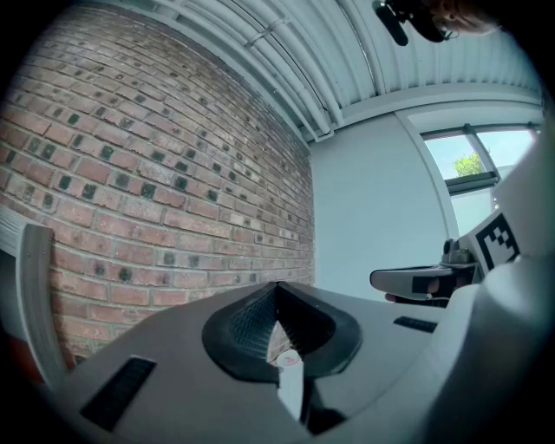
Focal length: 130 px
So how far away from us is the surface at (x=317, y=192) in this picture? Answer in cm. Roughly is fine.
122 cm, roughly.

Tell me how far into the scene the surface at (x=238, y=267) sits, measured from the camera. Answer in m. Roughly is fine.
I'd say 0.48 m.

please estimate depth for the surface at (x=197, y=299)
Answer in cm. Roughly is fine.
Depth: 34 cm.

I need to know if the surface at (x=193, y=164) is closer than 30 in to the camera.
Yes

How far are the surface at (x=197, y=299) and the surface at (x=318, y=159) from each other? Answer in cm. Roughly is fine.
The distance is about 150 cm.

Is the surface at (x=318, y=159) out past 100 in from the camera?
No

